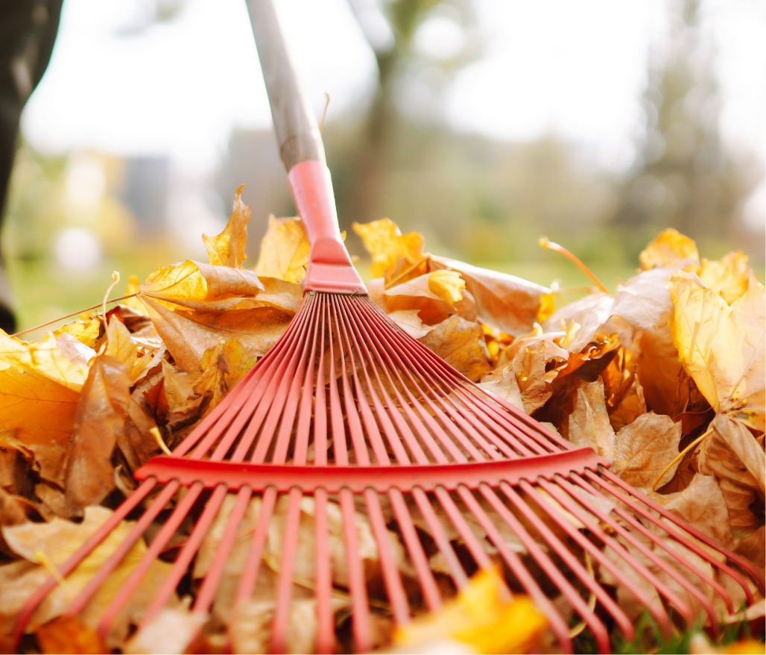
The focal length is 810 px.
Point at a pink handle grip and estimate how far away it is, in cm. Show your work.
Position in the image: (323, 230)
Edge pixels: (304, 162), (339, 292)
Size in the image = sqrt((339 - 304)^2 + (292 - 162)^2) = 135 px
Actual size ≈ 11.8 cm
Depth = focal length * actual size / size in the image = 810 * 11.8 / 135 = 70.8 cm
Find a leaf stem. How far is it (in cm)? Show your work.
Position in the image: (76, 312)
Edge pixels: (10, 336), (140, 292)
Size in the image = sqrt((140 - 10)^2 + (336 - 292)^2) = 137 px
Actual size ≈ 10.8 cm
Depth = focal length * actual size / size in the image = 810 * 10.8 / 137 = 63.9 cm
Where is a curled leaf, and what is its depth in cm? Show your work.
Position in the image: (230, 237)
Edge pixels: (220, 265), (244, 185)
Size in the image = sqrt((244 - 220)^2 + (265 - 185)^2) = 84 px
Actual size ≈ 7.3 cm
Depth = focal length * actual size / size in the image = 810 * 7.3 / 84 = 70.4 cm
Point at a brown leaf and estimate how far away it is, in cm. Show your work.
Position in the image: (97, 433)
Edge pixels: (78, 513), (113, 358)
Size in the image = sqrt((113 - 78)^2 + (513 - 358)^2) = 159 px
Actual size ≈ 10.3 cm
Depth = focal length * actual size / size in the image = 810 * 10.3 / 159 = 52.5 cm
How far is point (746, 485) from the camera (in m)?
0.56
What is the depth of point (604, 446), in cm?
59.2
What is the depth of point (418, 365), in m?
0.63
